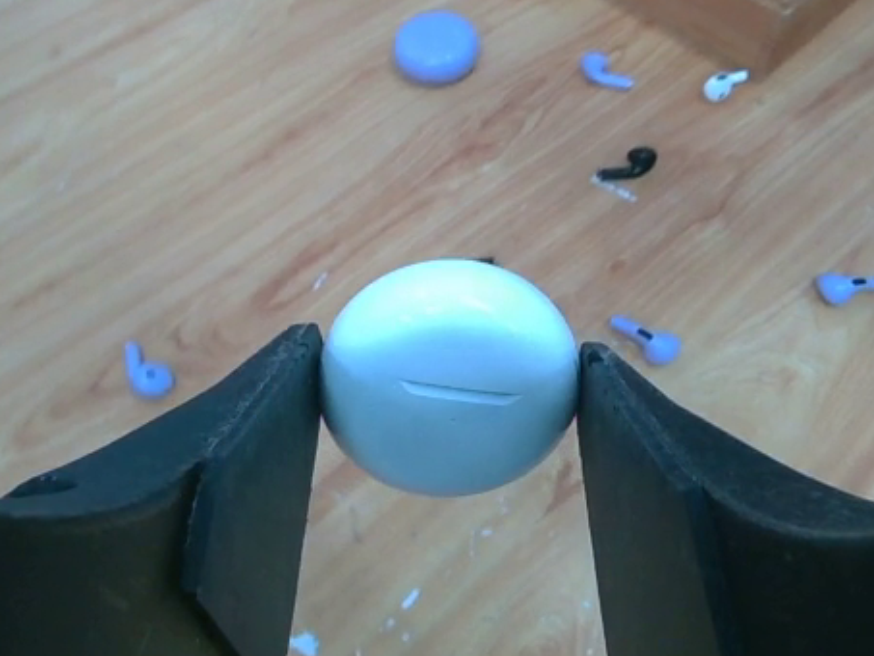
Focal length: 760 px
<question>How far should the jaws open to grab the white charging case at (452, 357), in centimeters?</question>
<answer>4.6</answer>
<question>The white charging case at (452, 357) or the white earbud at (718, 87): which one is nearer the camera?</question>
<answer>white charging case</answer>
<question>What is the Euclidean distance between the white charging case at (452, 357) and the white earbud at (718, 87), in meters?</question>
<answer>0.345</answer>
